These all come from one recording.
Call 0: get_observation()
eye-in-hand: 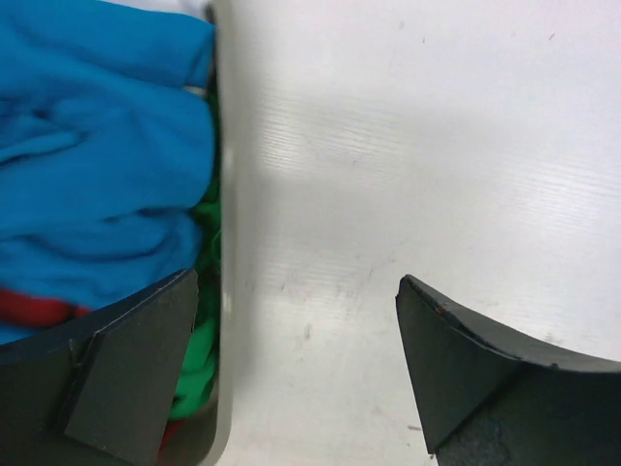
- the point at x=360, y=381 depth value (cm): 31
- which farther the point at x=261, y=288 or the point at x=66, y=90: point at x=261, y=288
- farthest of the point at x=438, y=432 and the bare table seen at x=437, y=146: bare table seen at x=437, y=146
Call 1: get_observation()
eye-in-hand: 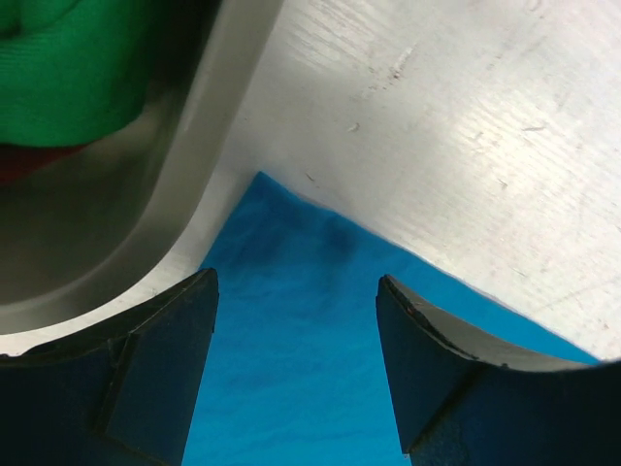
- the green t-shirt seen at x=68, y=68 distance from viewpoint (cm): 7
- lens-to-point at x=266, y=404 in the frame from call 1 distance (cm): 22
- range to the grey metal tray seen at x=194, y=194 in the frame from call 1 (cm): 7
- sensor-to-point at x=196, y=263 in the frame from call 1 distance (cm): 16
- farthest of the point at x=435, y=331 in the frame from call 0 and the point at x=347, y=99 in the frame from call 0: point at x=347, y=99 in the frame from call 0
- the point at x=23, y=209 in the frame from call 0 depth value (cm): 17
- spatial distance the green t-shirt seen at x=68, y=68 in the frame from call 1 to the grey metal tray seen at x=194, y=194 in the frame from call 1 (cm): 3
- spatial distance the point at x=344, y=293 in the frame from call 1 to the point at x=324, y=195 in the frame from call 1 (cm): 5
